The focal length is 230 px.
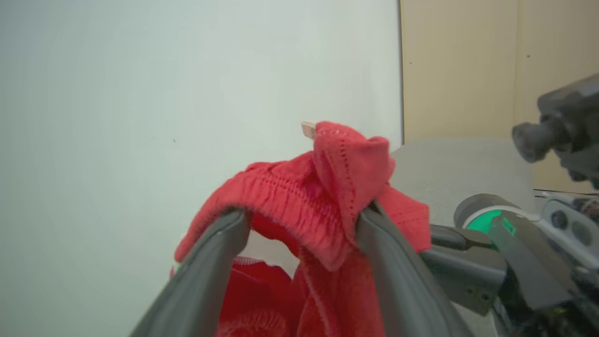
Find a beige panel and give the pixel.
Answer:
(458, 70)

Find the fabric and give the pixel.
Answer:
(299,197)

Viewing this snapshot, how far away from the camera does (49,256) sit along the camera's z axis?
0.302 meters
